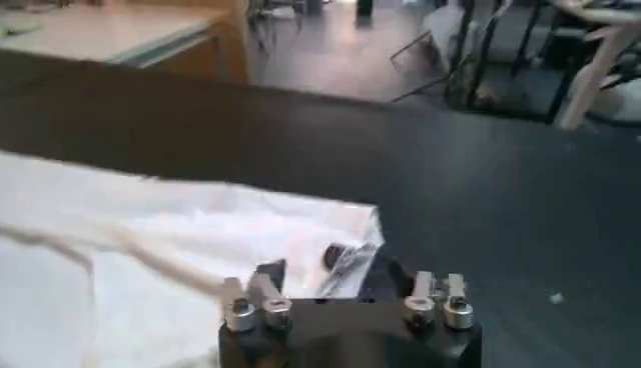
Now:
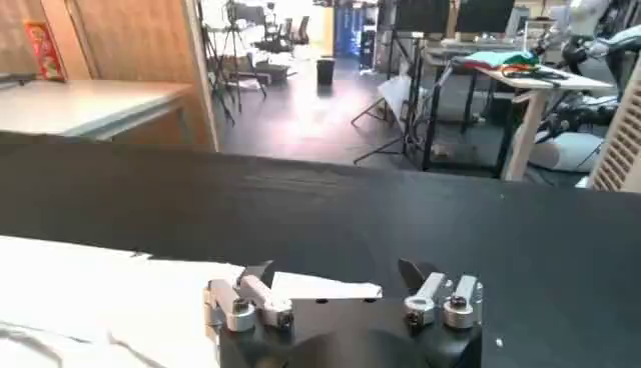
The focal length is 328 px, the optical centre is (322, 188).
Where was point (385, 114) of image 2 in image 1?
[428, 50]
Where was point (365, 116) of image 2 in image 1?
[406, 52]
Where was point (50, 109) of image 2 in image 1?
[90, 34]
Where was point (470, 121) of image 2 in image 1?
[524, 62]
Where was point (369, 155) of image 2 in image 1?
[407, 96]
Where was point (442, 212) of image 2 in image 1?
[497, 161]
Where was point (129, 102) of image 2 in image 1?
[167, 29]
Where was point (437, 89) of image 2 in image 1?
[493, 22]
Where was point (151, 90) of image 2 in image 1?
[188, 16]
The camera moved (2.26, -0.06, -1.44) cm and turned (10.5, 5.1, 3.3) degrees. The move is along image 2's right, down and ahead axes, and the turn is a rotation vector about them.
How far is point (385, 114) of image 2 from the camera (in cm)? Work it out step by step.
In image 1: (428, 50)
Lens distortion: small
With the camera's turn undone = (428, 50) rotated by (-10.5, -5.1, -3.3) degrees = (386, 114)
Parallax in x = 386 - 385 = 1 px, too small to triangulate
Estimated depth ≈ 370.5 cm
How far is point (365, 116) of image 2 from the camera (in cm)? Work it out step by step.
In image 1: (406, 52)
Lens distortion: small
With the camera's turn undone = (406, 52) rotated by (-10.5, -5.1, -3.3) degrees = (366, 116)
Parallax in x = 366 - 365 = 1 px, too small to triangulate
Estimated depth ≈ 378.3 cm
